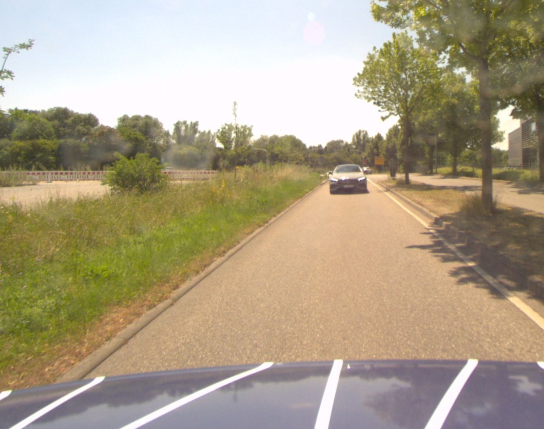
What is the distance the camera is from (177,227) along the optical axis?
976cm

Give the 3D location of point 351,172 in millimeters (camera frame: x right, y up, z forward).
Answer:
(4219, 2149, 20021)

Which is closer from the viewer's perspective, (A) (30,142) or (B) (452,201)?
(B) (452,201)

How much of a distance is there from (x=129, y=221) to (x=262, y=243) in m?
2.88

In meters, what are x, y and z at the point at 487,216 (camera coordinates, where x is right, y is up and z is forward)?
(4.68, -0.07, 7.98)

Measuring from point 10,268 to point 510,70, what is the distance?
2176cm

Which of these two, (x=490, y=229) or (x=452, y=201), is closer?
(x=490, y=229)

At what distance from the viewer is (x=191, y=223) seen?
10600 mm

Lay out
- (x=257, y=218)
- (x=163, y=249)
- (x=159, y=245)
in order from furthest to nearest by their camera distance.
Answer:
1. (x=257, y=218)
2. (x=159, y=245)
3. (x=163, y=249)

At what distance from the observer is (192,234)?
8933 mm

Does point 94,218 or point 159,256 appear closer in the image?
point 159,256

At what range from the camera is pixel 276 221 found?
11.3 metres

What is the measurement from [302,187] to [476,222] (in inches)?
602

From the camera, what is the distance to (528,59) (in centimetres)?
1632

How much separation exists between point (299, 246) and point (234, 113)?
586 inches

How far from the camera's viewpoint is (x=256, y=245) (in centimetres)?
836

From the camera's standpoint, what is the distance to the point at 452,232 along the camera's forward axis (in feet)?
24.1

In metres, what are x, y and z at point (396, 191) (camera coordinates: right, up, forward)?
(5.58, 0.98, 16.89)

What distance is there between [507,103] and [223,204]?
16828 millimetres

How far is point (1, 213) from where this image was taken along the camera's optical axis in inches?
382

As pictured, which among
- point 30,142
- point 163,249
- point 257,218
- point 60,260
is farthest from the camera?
point 30,142

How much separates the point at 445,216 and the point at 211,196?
7340 mm

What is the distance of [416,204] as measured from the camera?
39.3 ft
